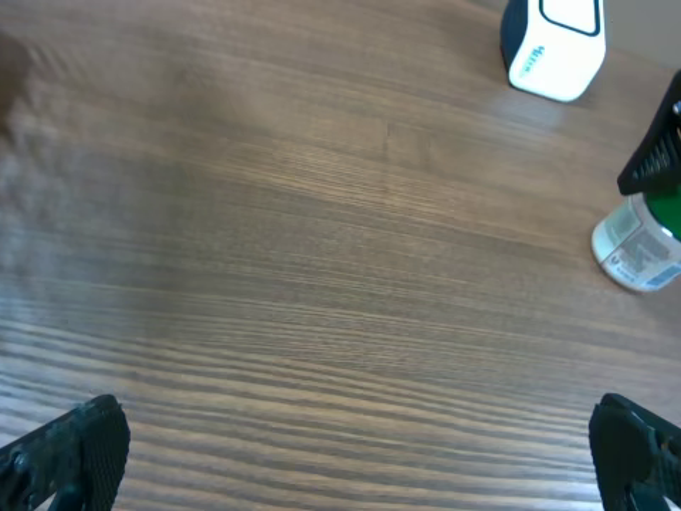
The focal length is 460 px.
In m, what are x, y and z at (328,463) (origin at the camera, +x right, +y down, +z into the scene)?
(-0.006, 0.101, 0.224)

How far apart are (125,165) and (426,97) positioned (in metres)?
0.264

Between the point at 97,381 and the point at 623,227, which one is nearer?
the point at 97,381

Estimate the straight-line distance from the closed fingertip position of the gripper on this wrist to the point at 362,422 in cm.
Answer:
15.4

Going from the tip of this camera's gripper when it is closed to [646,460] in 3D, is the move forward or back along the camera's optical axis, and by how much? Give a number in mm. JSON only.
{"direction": "back", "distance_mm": 20}

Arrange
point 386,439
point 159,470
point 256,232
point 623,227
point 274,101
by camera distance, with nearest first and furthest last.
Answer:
point 159,470
point 386,439
point 256,232
point 623,227
point 274,101

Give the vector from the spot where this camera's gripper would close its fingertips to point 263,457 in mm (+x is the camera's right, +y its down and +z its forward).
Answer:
(-40, 62, 124)

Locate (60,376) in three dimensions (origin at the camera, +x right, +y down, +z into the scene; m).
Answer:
(-0.129, 0.056, 0.217)

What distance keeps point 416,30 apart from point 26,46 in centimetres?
35.3

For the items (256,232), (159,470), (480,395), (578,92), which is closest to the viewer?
(159,470)

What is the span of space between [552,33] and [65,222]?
0.442 metres

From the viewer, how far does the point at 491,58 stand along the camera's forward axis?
0.495 m

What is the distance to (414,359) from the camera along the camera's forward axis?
26.7 centimetres

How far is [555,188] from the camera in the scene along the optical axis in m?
0.394

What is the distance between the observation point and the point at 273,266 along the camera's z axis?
279 millimetres

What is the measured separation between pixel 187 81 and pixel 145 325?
7.95 inches

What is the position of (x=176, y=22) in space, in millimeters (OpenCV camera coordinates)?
(-137, -196, 390)

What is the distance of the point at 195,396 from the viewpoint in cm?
22.7

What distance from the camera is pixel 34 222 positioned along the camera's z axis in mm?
258

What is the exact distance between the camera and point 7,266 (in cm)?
24.0

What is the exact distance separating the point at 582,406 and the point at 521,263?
0.106 metres

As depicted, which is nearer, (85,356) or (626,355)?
(85,356)

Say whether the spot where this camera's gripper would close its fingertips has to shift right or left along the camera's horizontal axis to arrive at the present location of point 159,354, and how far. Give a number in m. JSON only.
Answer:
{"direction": "left", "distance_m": 0.094}

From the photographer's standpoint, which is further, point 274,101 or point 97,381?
point 274,101

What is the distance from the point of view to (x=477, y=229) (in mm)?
341

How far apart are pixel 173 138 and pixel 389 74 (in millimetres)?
212

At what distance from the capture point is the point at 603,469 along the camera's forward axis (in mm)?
88
